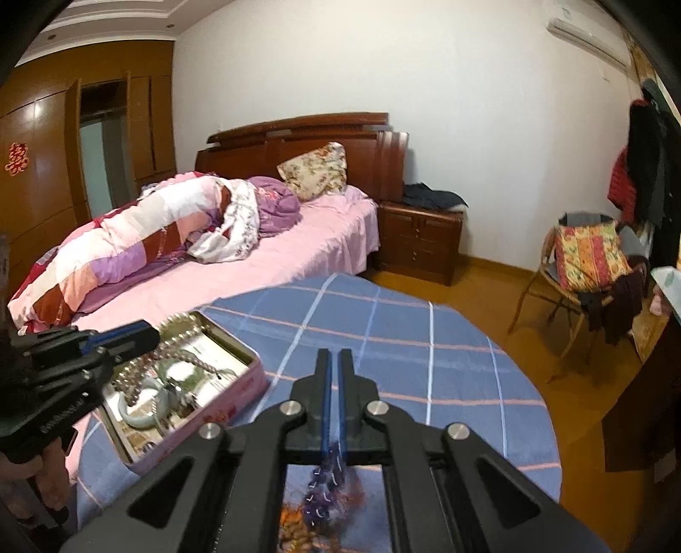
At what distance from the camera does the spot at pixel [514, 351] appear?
Roughly 1074 millimetres
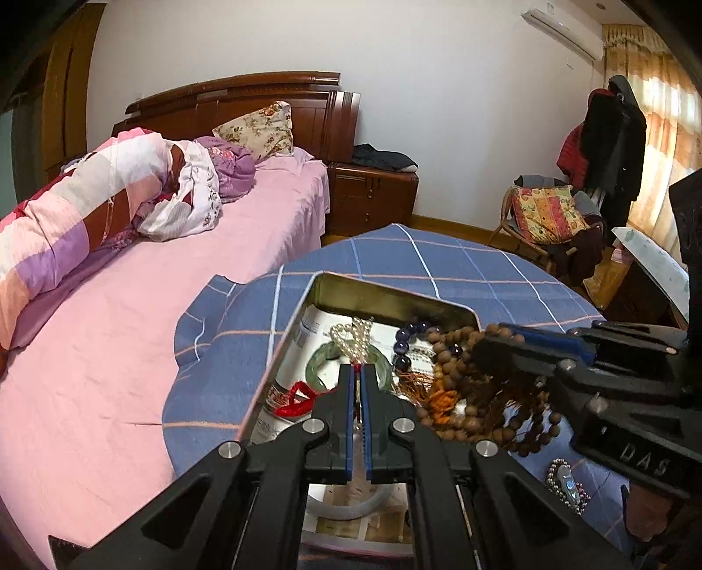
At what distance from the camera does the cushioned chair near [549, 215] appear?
Roughly 1108 millimetres
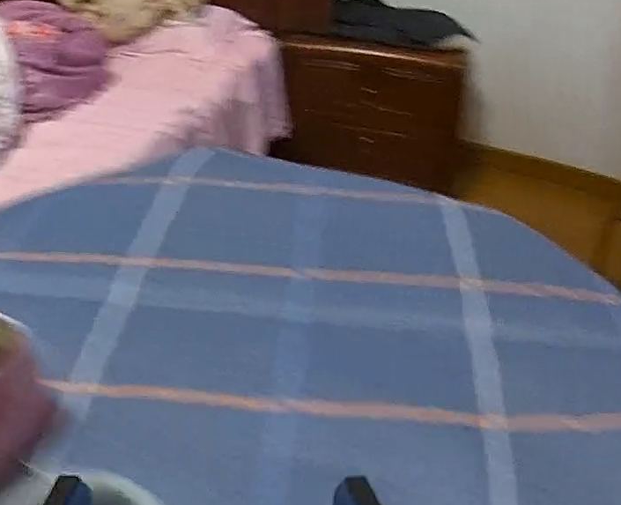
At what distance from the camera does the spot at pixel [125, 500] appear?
Roughly 159 millimetres
